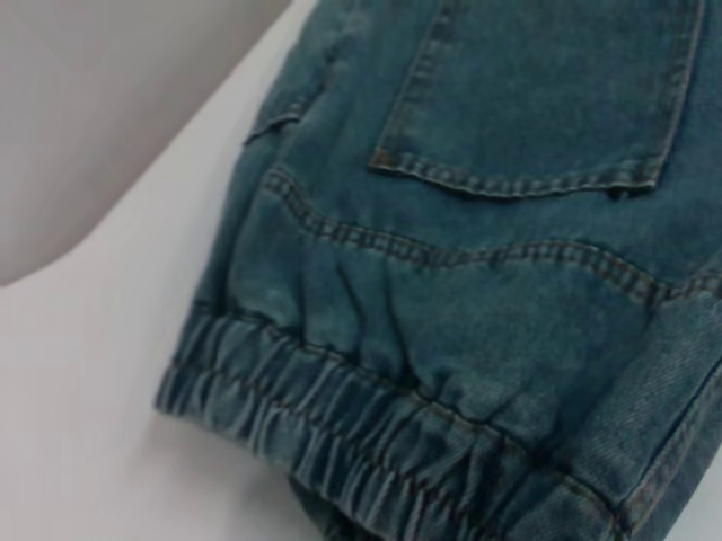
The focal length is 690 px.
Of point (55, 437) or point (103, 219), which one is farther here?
point (103, 219)

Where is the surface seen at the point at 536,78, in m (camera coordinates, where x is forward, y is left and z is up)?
(0.295, -0.078, 0.084)

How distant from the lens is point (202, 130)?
342 mm

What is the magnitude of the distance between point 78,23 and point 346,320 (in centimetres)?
16.9

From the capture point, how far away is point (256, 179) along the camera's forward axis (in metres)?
0.28

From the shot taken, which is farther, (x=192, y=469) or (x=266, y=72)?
(x=266, y=72)

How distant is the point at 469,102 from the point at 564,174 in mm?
55

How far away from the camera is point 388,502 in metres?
0.22

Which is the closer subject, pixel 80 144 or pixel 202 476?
pixel 202 476

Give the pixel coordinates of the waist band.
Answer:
(373, 441)

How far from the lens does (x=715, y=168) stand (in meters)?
0.26

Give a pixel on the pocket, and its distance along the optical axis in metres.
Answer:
(543, 102), 0.289 metres

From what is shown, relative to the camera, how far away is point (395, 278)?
0.26m

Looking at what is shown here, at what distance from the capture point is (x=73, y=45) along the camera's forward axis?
11.41 inches

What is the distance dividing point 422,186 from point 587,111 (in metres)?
0.07

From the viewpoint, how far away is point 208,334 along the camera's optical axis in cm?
24.9

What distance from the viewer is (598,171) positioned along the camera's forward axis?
0.27 meters

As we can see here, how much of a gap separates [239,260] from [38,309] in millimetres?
107

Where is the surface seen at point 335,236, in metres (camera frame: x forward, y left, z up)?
(0.268, 0.007, 0.015)
